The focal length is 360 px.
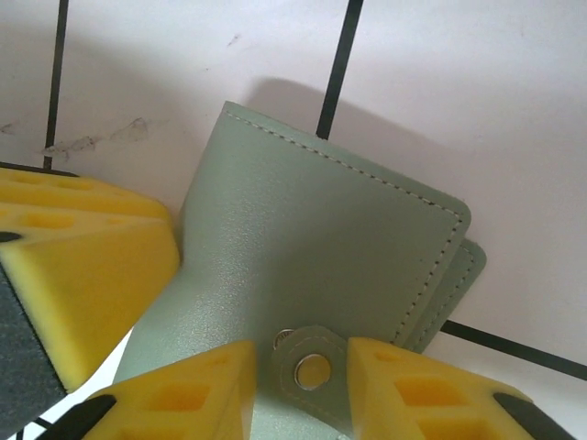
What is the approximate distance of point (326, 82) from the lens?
10.3cm

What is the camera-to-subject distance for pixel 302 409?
0.311ft

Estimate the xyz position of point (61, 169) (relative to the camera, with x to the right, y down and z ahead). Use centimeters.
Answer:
(-8.6, -2.0, 13.4)

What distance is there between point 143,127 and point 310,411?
0.334ft

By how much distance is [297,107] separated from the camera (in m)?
0.106

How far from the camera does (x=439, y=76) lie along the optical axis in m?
0.094

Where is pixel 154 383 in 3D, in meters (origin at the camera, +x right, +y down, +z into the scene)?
(-0.026, 0.030, 0.069)

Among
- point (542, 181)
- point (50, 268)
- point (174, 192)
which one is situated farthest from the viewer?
point (174, 192)

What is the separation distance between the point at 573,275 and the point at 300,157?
76mm

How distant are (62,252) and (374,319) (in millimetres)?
72

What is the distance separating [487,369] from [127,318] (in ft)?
0.318

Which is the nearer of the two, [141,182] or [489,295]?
[489,295]

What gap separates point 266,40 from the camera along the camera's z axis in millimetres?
106

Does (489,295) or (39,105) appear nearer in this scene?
(489,295)

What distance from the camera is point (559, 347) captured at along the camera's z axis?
0.311ft

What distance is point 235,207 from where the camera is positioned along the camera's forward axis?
0.314 feet

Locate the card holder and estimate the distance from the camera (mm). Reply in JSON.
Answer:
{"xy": [312, 238], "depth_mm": 91}

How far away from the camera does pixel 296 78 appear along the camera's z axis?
0.344ft
